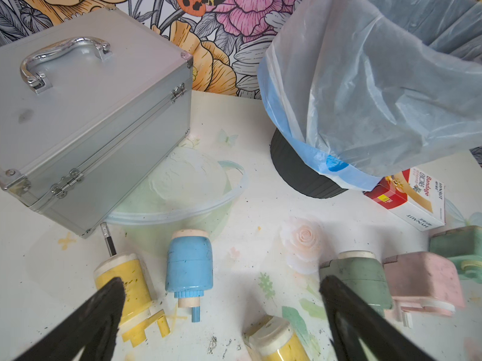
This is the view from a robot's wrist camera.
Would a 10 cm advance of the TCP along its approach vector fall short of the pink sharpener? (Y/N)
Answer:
Y
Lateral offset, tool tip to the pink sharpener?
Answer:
Compared with the fingertips, the pink sharpener sits off to the side by 28.8 cm to the right.
